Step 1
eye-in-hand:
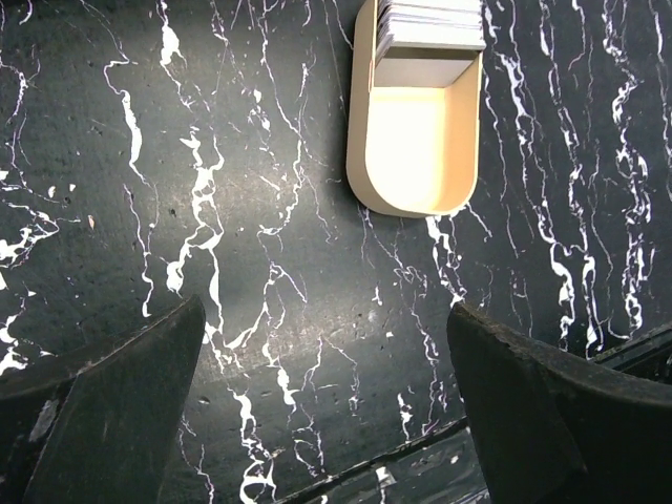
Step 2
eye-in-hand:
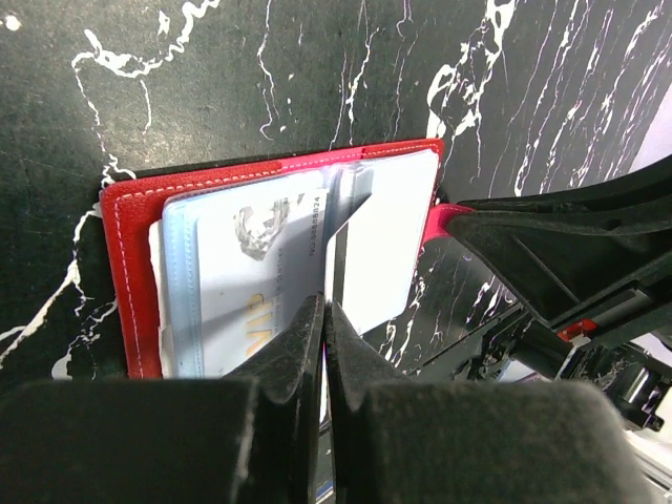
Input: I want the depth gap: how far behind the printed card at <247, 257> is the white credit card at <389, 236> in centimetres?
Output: roughly 5.6 cm
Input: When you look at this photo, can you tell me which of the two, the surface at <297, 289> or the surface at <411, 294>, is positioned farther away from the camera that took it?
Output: the surface at <411, 294>
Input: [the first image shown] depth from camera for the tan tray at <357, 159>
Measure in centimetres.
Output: roughly 30.6 cm
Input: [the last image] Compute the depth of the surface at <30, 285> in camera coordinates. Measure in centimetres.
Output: roughly 10.6 cm
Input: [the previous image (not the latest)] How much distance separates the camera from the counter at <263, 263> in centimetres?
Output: roughly 30.9 cm
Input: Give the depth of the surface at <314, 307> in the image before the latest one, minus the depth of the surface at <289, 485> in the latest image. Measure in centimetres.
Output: 25.7 cm
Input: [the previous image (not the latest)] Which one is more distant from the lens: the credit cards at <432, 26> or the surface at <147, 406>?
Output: the credit cards at <432, 26>
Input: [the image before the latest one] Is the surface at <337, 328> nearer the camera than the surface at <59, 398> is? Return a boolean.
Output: false
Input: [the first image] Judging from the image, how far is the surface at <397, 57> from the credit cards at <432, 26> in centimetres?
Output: roughly 3.2 cm
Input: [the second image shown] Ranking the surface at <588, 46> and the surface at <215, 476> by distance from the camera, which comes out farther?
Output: the surface at <588, 46>
